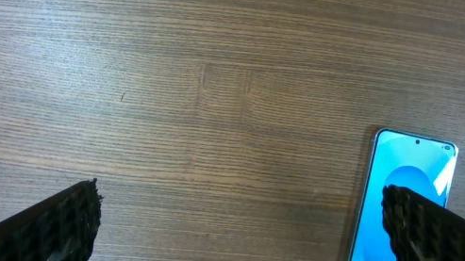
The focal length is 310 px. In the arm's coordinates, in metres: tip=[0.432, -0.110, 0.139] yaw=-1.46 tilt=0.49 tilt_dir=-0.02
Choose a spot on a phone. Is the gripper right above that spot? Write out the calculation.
Phone: at (413, 158)
Spot straight below the gripper: (232, 140)
Gap right in the image ≈ 0.147 m
Gap up in the image ≈ -0.013 m
Image right, in the arm's axes = (cos(yaw), sin(yaw)) = (cos(-1.46), sin(-1.46)) = (0.111, -0.994)
Image up, in the arm's axes = (-sin(yaw), cos(yaw)) = (0.994, 0.111)
Move = gap right · image right + gap up · image up = 0.147 · (0.111, -0.994) + (-0.013) · (0.994, 0.111) = (0.003, -0.148) m
Goal = tip + move = (0.432, -0.110) + (0.003, -0.148) = (0.435, -0.258) m
Distance to move = √(0.003² + (-0.148)²) = 0.148 m
Lined up (within 0.02 m)? 0.148 ≥ 0.02, so no
